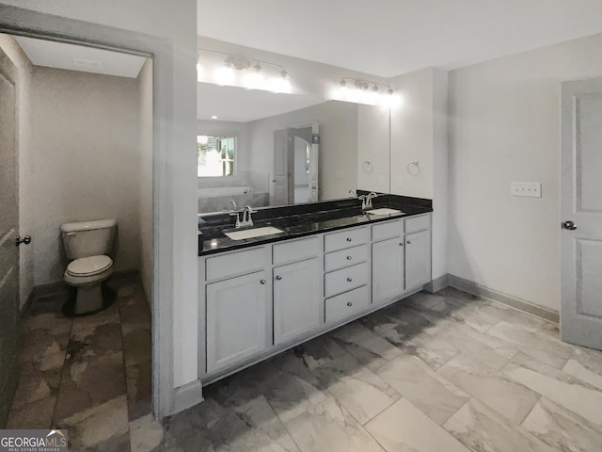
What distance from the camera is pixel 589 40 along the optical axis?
94.2 inches

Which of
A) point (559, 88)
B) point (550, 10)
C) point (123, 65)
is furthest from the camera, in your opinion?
point (123, 65)

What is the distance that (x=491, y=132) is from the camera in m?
3.00

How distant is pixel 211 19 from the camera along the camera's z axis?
81.1 inches

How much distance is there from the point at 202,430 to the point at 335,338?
1.17 m

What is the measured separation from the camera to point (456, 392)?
189 cm

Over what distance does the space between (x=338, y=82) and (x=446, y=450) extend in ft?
9.59

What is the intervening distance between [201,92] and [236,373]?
2.00m

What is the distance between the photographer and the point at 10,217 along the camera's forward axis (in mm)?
1789

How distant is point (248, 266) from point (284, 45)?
173 cm

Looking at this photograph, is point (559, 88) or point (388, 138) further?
point (388, 138)

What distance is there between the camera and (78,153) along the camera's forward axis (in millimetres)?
3348

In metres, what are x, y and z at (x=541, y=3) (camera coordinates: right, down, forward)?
(1.44, -1.33, 1.93)

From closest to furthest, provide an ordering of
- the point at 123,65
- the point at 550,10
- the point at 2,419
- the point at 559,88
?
1. the point at 2,419
2. the point at 550,10
3. the point at 559,88
4. the point at 123,65

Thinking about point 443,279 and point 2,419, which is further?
point 443,279

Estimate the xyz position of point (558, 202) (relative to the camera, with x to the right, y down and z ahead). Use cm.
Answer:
(211, -19, 264)

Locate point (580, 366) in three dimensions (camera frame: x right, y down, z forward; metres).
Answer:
(1.86, 0.93, 2.13)

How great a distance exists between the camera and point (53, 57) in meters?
2.88

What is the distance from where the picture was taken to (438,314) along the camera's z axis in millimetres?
2883

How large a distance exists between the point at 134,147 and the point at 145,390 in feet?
8.78

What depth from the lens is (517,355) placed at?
2.27 meters

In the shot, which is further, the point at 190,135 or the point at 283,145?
the point at 283,145

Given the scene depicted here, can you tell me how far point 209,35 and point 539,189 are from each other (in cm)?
292
